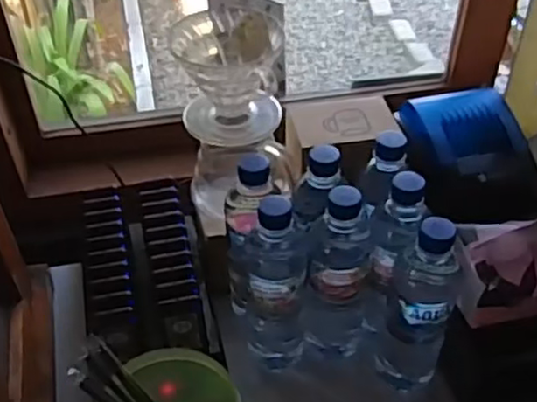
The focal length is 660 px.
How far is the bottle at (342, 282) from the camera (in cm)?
68.2
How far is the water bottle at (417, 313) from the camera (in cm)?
65.4
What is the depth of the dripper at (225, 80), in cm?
68.9
